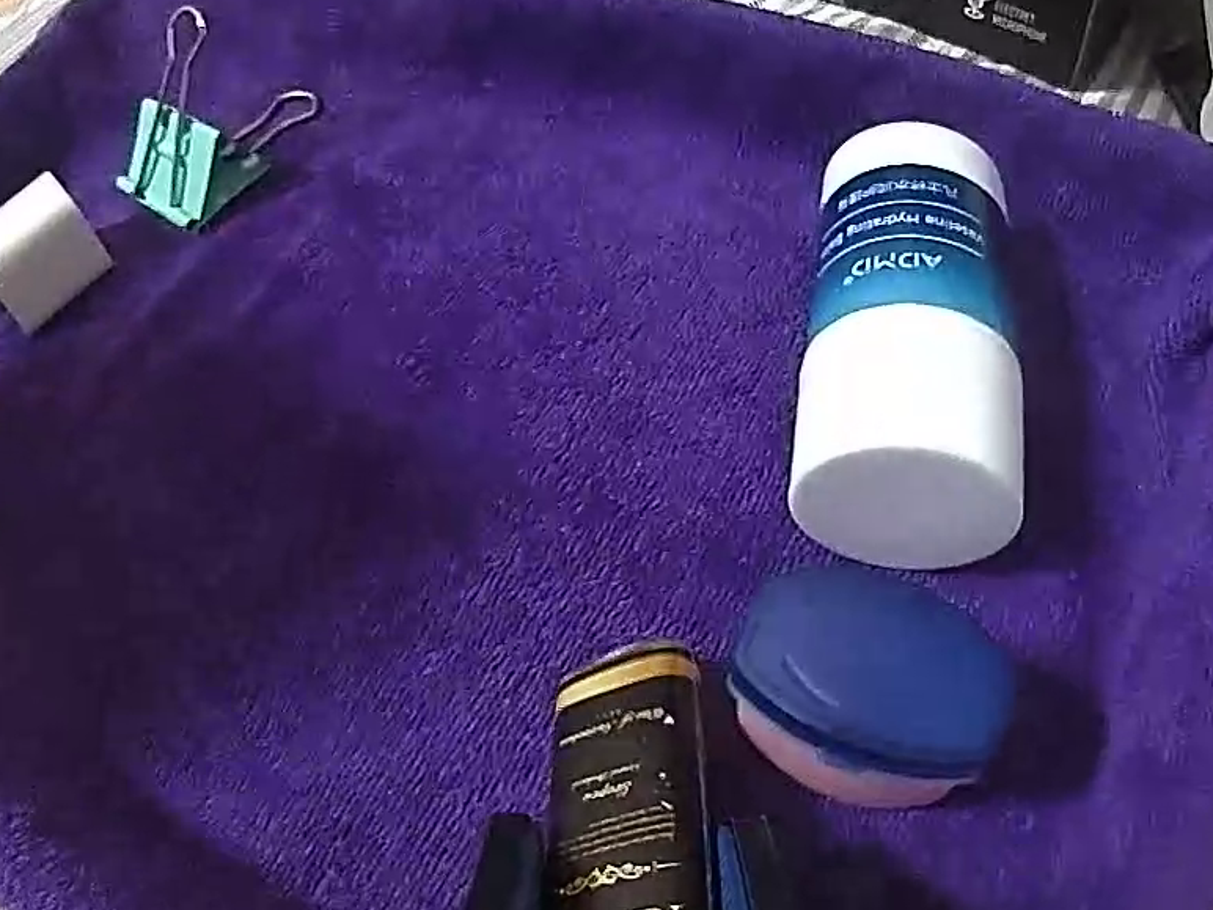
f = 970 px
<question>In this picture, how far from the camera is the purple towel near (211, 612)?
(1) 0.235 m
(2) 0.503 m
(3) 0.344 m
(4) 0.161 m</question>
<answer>(4)</answer>
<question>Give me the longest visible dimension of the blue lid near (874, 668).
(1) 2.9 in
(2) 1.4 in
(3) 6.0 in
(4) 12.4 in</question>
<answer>(2)</answer>
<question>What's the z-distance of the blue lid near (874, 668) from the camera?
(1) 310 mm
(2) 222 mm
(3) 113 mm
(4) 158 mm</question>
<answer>(3)</answer>
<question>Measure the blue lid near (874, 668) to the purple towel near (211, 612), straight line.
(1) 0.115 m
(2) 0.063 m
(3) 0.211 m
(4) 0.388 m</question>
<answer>(1)</answer>
